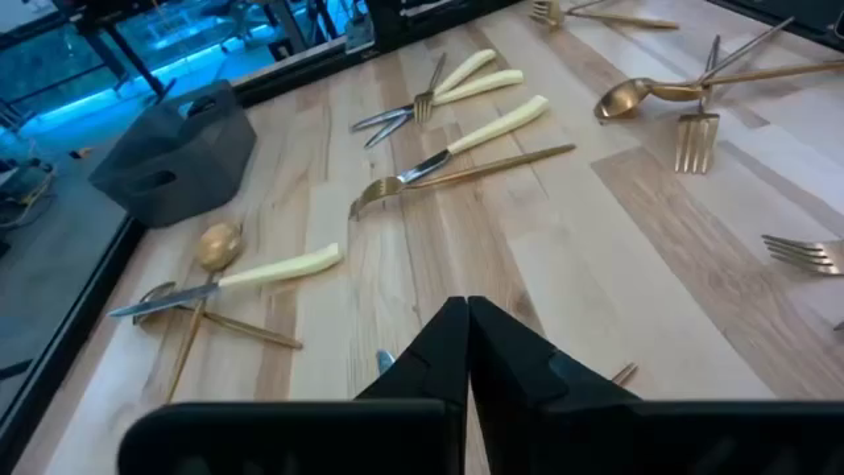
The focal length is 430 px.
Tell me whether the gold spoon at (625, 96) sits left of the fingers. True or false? false
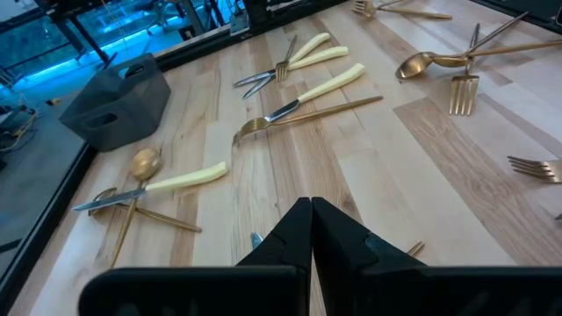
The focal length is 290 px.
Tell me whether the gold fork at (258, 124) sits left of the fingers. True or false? true
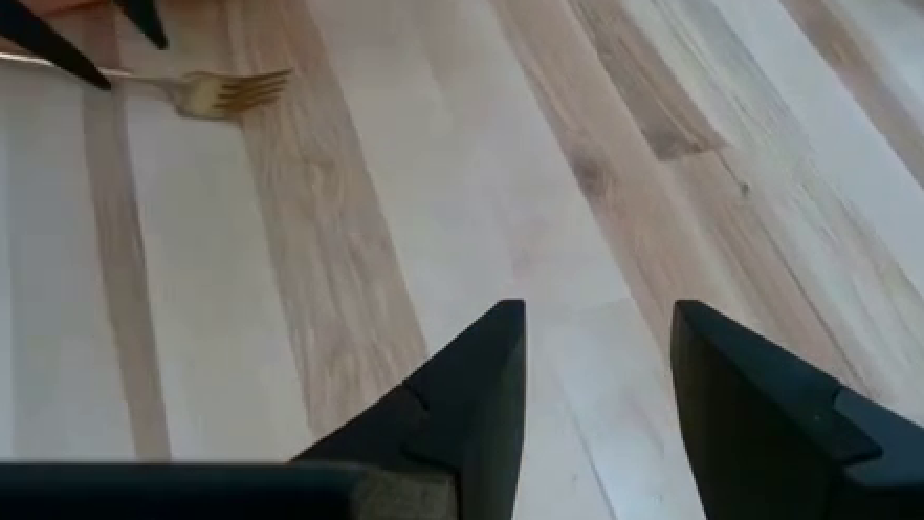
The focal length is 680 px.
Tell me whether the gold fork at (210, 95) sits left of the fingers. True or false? true
